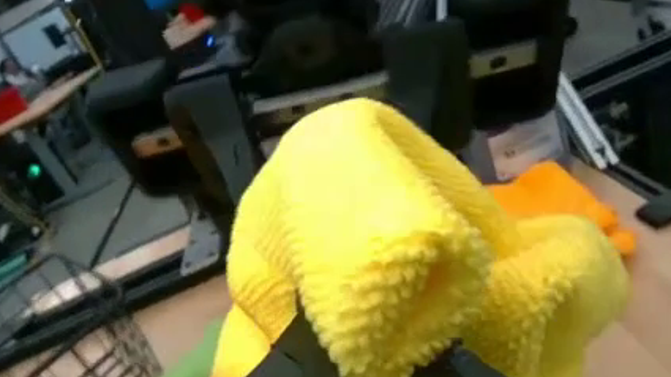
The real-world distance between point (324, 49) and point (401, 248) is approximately 5.8 inches.
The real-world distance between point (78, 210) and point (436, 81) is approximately 183.4 inches.
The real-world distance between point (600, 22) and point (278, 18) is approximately 133.1 inches.
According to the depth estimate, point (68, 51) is 201.2 inches from the camera.
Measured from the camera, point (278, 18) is 7.8 inches away.
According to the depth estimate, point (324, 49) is 8.1 inches from the camera.
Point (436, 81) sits 7.0 inches from the camera.
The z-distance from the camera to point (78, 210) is 167.6 inches.
